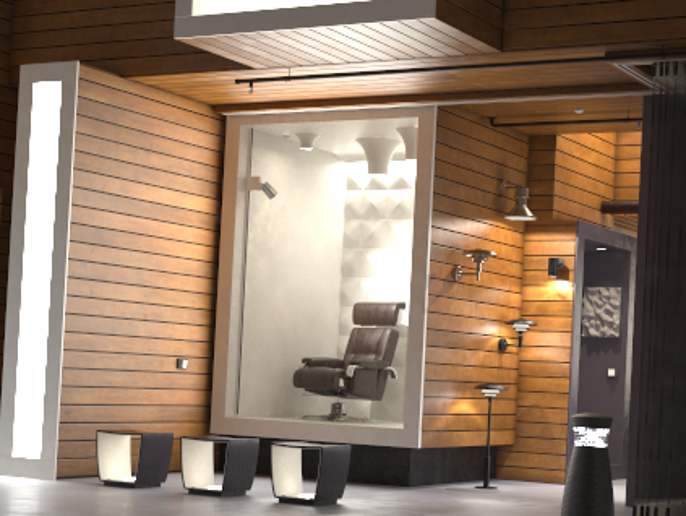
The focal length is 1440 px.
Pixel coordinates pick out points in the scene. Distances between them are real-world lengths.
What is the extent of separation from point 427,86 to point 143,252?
262 cm

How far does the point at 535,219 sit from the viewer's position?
40.1 feet

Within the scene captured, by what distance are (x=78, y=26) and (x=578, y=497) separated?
5.56 metres

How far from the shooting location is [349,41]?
9.62 meters

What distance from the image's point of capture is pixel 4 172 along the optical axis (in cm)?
1197

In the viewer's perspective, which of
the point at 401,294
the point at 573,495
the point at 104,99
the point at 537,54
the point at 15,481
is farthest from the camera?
the point at 401,294

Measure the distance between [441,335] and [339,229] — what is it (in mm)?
2493

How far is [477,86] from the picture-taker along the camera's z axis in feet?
35.4

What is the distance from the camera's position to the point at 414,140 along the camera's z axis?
469 inches

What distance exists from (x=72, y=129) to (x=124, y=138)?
546 mm

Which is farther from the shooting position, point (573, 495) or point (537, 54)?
point (537, 54)

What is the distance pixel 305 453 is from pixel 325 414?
1517 mm

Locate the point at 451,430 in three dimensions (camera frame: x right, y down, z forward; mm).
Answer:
(880, 1404, 11609)

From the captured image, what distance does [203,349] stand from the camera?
1219 cm

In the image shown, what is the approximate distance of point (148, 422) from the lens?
11.6 m

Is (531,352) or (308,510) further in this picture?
(531,352)

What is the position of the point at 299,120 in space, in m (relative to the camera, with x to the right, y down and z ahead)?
(-0.35, -1.12, 12.00)

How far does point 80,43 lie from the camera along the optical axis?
11.6 m

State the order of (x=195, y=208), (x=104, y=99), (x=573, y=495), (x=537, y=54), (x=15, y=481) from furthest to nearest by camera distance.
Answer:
(x=195, y=208) → (x=104, y=99) → (x=15, y=481) → (x=537, y=54) → (x=573, y=495)

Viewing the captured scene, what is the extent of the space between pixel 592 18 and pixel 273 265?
4400mm

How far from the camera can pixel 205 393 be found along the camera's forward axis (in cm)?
1221

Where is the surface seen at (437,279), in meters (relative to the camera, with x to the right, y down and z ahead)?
(0.74, 0.17, 11.36)

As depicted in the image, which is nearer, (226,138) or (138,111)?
(138,111)
